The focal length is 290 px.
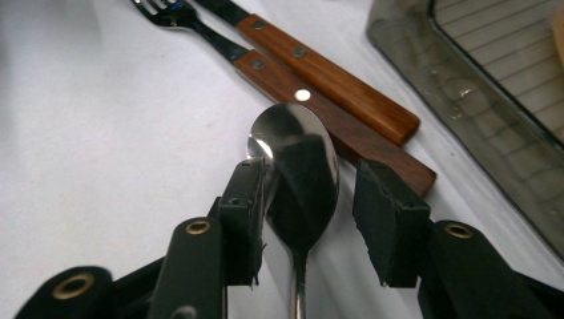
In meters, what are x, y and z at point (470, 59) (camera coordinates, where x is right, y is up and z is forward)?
(0.065, 0.035, 0.100)

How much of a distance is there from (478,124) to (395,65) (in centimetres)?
4.6

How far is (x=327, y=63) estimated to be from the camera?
12.7 cm

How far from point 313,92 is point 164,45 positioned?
0.09 m

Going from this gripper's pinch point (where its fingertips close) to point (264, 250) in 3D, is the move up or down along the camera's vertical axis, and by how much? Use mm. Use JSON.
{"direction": "down", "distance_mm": 26}

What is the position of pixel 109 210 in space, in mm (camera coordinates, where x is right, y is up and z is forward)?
(-67, -20, 112)

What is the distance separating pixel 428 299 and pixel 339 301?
0.132ft

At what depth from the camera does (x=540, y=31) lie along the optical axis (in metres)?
0.15

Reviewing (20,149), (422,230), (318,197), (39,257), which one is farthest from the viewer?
(20,149)

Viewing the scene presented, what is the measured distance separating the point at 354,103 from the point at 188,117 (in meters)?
0.07

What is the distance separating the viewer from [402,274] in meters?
0.07

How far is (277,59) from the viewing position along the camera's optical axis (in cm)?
13.3

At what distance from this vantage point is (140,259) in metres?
0.10

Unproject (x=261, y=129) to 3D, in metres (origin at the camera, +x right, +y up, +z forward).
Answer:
(-0.006, 0.009, 0.090)

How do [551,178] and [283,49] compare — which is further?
[283,49]

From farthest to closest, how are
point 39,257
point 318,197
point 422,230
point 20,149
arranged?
point 20,149
point 39,257
point 318,197
point 422,230

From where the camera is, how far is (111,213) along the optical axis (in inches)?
4.38

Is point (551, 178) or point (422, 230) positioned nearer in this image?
point (422, 230)

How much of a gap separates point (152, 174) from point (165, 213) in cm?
1.8

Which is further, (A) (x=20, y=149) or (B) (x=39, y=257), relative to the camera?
(A) (x=20, y=149)

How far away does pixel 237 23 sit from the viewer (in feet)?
0.48

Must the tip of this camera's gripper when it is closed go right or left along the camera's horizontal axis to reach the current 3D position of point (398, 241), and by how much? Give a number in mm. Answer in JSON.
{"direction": "right", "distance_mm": 18}

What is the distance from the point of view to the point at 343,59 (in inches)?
5.57

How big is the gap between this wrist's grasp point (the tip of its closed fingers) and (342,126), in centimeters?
2.4

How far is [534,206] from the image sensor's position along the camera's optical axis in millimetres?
99

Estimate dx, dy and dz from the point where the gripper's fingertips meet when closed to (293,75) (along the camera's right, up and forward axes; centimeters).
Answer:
(-0.4, 4.4, 1.5)
